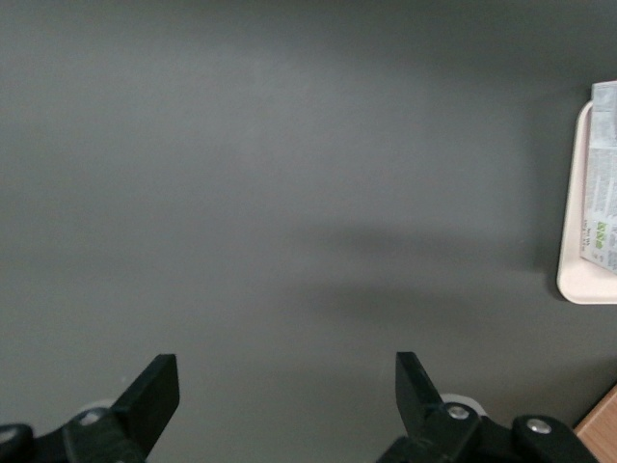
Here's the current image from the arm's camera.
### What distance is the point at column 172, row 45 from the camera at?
That's 17.8 in.

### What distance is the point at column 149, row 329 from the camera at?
That's 21.1 in.

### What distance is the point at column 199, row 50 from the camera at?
That's 17.8 in.

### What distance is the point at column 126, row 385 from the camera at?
That's 22.0 in.

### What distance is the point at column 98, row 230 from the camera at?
That's 20.0 in.

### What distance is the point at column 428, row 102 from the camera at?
That's 17.8 in.

